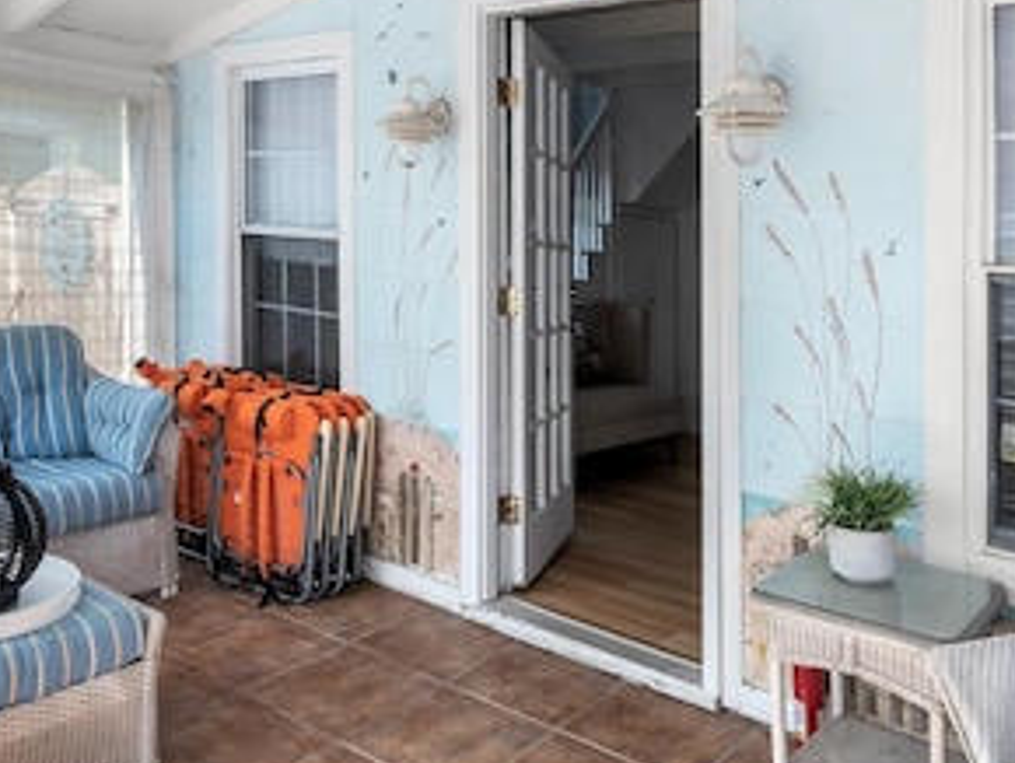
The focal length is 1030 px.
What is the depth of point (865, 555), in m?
2.519
